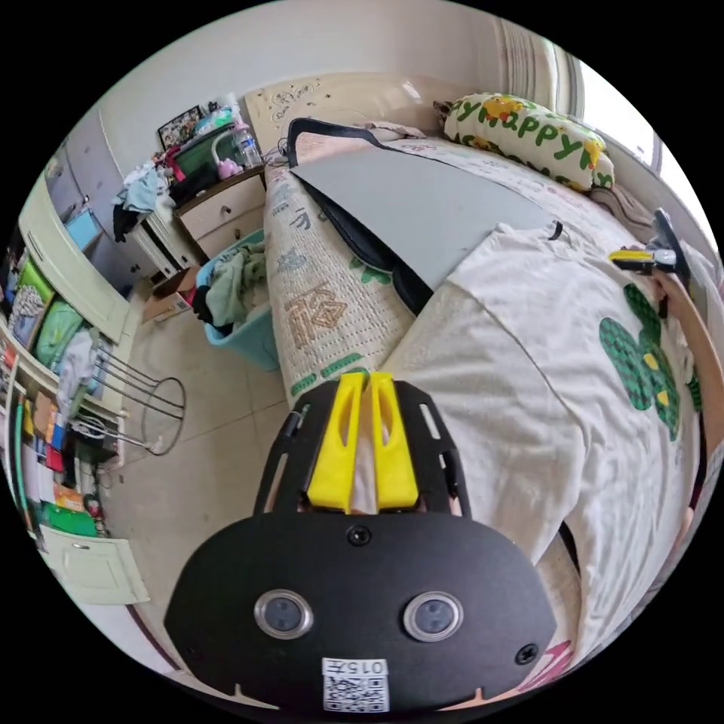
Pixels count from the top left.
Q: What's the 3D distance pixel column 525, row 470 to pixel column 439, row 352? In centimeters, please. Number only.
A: 10.5
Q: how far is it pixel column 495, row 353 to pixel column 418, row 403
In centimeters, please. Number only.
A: 8.8
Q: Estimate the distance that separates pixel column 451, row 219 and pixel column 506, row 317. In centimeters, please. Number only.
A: 19.5
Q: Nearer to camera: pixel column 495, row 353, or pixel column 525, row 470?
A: pixel column 525, row 470
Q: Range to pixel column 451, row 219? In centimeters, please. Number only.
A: 24.4
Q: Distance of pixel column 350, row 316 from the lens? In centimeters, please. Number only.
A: 20.1
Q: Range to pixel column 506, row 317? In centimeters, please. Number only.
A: 15.3
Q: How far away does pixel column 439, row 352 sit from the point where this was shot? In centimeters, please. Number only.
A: 15.4
